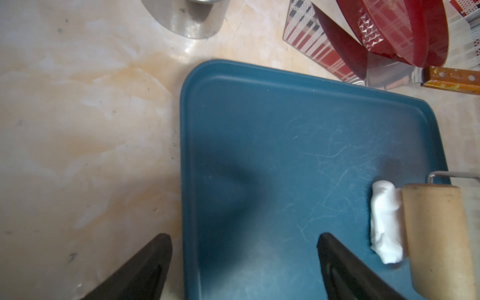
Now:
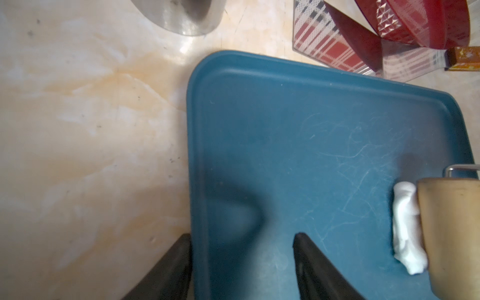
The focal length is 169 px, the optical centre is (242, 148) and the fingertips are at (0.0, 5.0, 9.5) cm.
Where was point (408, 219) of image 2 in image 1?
[384, 214]
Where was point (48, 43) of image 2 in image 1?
[74, 39]
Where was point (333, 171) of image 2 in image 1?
[313, 169]
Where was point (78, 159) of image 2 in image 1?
[96, 138]
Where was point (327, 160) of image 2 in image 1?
[308, 159]
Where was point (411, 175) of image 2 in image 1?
[390, 175]
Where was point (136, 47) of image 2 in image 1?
[147, 46]
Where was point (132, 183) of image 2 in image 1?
[140, 162]
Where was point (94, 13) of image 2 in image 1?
[113, 15]
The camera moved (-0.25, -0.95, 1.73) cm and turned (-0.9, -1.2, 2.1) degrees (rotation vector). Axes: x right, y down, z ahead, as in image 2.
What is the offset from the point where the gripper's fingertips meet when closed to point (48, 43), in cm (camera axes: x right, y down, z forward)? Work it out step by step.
Match in image 1: (74, 39)
Lens distortion: small
Without the rotation = (74, 39) rotated by (0.9, 1.2, -2.1) degrees = (75, 44)
Shift in x = 75 - 48 = 27 px
Pixels from centre = 75 - 242 = -167 px
Depth = (focal length * move right - pixels from centre * move ahead) / shift = (169 * (-0.25) - (-167) * 1.73) / 27 = (-42.25 - (-288.91)) / 27 = 246.66 / 27 = 9.1 cm
Right of the camera ~ -10.5 cm
Down from the camera ~ -5.3 cm
Offset = (right, down, depth) - fingertips = (-10.5, -5.3, 9.1) - (0.0, 5.0, 9.5) = (-10.5, -10.3, -0.4) cm
Between the fingers? no
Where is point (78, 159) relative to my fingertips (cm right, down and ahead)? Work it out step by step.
Match in image 1: (96, 138)
Lens distortion: small
Without the rotation = (96, 138) rotated by (0.9, 1.2, -2.1) degrees = (102, 141)
Shift in x = 102 - 78 = 24 px
Pixels from centre = 102 - 242 = -140 px
Depth = (focal length * move right - pixels from centre * move ahead) / shift = (169 * (-0.25) - (-140) * 1.73) / 24 = (-42.25 - (-242.2)) / 24 = 199.95 / 24 = 8.3 cm
Right of the camera = (x - centre x) * depth / focal length = (78 - 242) * 8.3 / 169 = -8.1 cm
Down from the camera = (y - centre y) * depth / focal length = (159 - 148) * 8.3 / 169 = 0.5 cm
Offset = (right, down, depth) - fingertips = (-8.1, 0.5, 8.3) - (0.0, 5.0, 9.5) = (-8.1, -4.5, -1.2) cm
Between the fingers? no
